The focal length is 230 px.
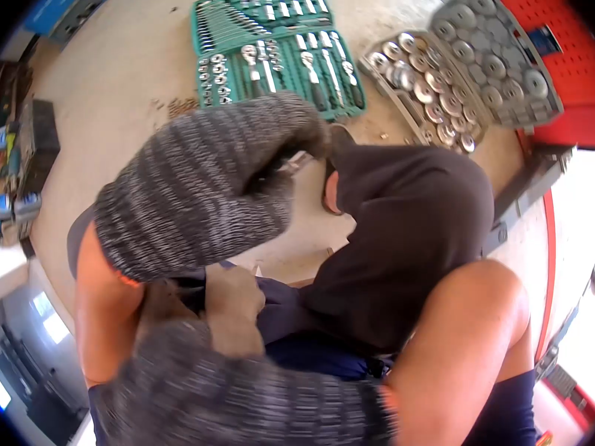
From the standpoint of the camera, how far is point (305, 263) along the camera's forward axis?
2.362 feet

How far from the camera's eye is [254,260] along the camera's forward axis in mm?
703

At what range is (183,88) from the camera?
0.59 m

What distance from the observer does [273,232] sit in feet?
0.42

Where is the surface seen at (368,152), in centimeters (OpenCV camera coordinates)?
(13.2, -13.3, 40.0)

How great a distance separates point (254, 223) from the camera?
0.12 meters

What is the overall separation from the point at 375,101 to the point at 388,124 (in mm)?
85

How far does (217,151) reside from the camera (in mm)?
87

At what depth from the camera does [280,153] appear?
6.03 inches

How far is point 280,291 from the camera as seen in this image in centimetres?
38.4

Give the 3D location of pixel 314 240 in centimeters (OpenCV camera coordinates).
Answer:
(5.4, 5.4, 71.0)

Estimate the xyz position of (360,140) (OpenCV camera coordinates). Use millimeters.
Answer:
(189, -252, 642)

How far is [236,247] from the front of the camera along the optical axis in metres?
0.12
